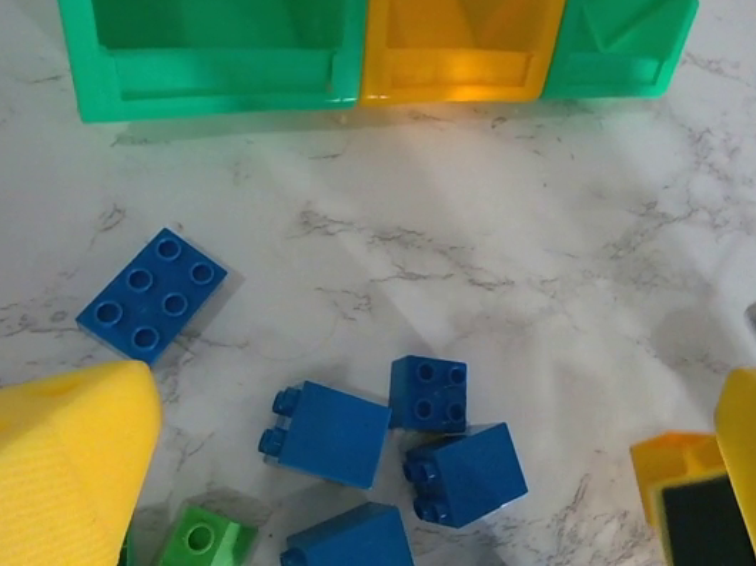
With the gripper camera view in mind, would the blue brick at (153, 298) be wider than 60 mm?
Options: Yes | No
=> No
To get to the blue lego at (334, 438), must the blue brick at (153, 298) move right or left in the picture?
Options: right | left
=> right
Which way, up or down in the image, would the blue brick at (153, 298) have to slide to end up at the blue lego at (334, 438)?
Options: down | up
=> down
